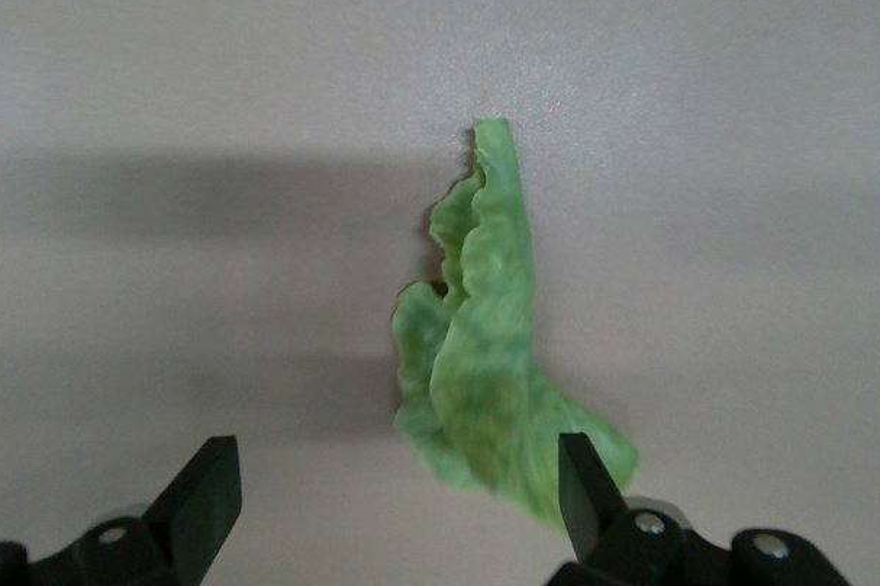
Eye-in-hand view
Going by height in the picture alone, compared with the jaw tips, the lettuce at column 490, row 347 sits higher.
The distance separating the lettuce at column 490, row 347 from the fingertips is 0.05 m.
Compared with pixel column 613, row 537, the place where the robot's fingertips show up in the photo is higher.
